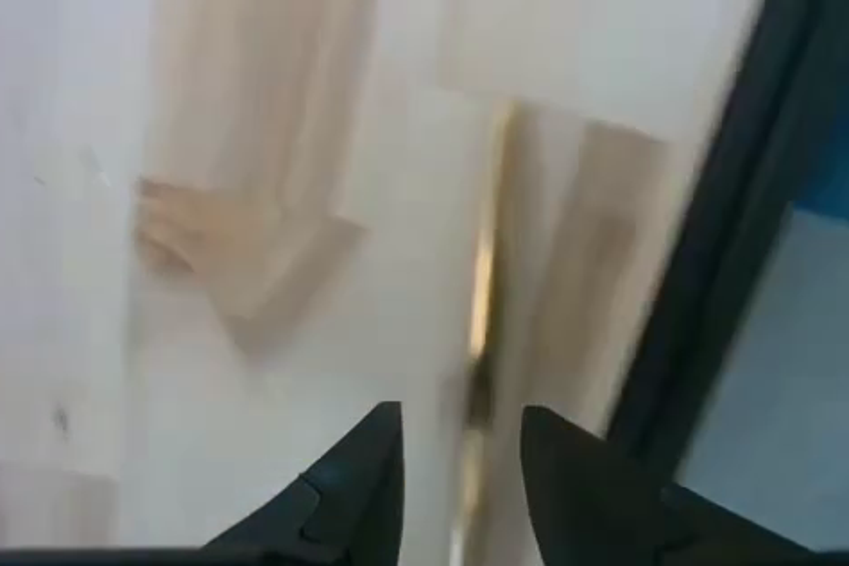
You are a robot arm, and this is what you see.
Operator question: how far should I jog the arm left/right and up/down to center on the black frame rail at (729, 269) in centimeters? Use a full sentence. The planar move that aligns the end effector with the black frame rail at (729, 269) is 5.1 centimeters right and 2.8 centimeters up.
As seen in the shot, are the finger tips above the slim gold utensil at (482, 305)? No.
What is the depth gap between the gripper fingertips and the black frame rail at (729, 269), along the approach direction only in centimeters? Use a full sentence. For the fingertips to be even with the black frame rail at (729, 269), the arm must advance 1.2 centimeters.
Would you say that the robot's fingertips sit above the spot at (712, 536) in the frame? Yes.
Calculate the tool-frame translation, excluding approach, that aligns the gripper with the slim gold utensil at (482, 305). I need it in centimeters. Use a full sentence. In the wrist camera view, aligning the jaws with the slim gold utensil at (482, 305) takes a move of 0.4 centimeters right and 2.1 centimeters up.
